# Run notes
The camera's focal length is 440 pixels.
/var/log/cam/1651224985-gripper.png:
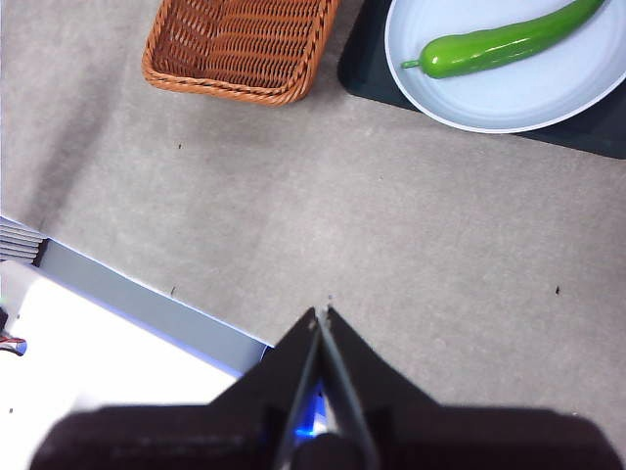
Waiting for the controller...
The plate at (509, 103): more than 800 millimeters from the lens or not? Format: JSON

{"answer": false}

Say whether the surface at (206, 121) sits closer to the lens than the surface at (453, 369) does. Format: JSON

{"answer": false}

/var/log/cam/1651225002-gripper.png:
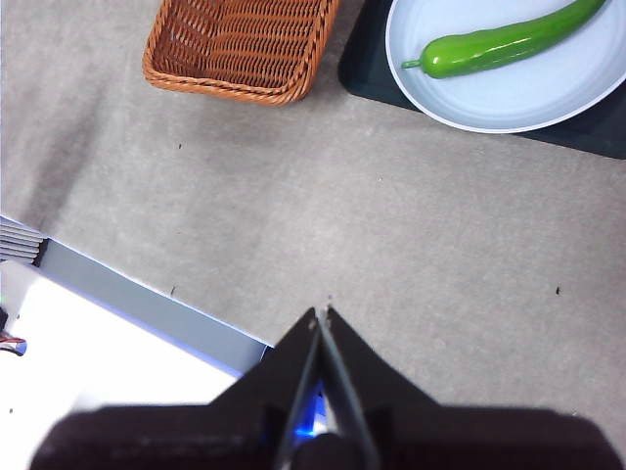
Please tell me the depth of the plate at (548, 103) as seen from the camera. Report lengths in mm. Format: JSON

{"answer_mm": 342}

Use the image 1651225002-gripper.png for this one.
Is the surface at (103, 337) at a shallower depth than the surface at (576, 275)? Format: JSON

{"answer": false}

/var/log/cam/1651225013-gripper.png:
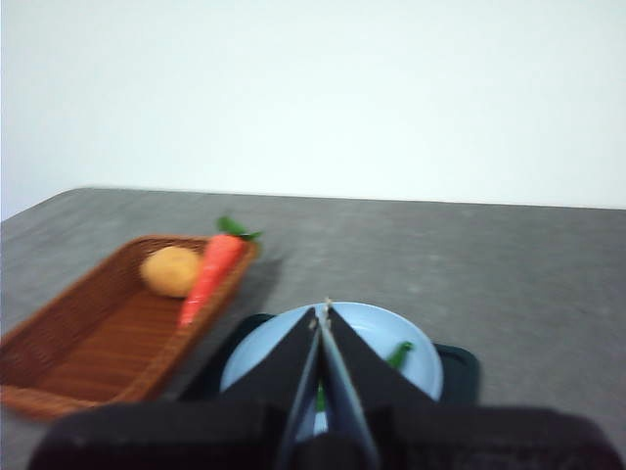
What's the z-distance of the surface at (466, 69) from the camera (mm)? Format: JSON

{"answer_mm": 650}

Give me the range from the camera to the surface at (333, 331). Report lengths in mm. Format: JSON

{"answer_mm": 111}

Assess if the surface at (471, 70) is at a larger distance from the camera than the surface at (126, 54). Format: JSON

{"answer": false}

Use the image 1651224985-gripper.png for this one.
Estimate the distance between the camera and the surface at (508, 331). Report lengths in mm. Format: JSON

{"answer_mm": 330}

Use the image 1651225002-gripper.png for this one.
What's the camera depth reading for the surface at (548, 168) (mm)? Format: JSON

{"answer_mm": 343}

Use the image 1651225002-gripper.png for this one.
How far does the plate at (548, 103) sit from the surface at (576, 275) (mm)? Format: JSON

{"answer_mm": 133}

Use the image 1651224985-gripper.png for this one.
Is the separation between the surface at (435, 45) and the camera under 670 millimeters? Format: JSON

{"answer": true}

